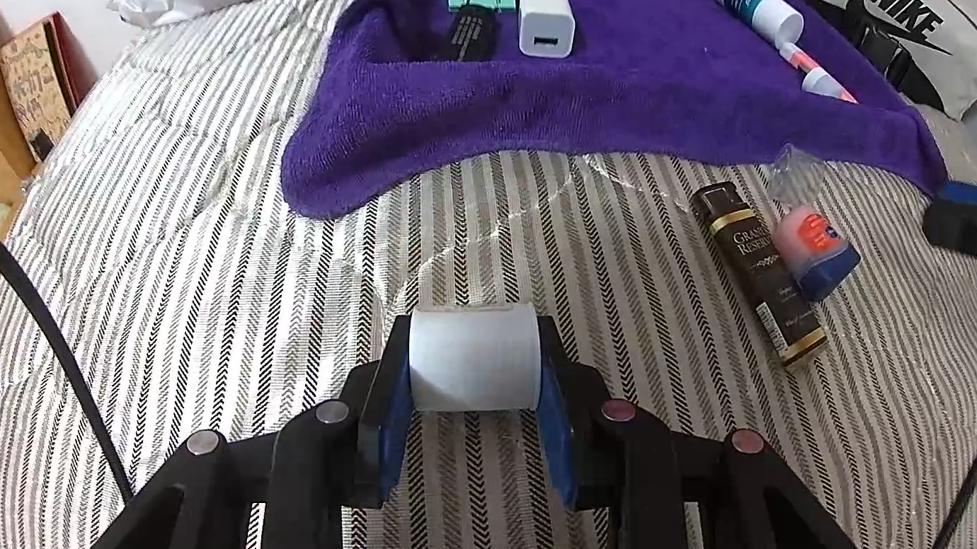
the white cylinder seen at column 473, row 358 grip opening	31 mm
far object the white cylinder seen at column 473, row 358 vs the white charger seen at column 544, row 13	the white charger
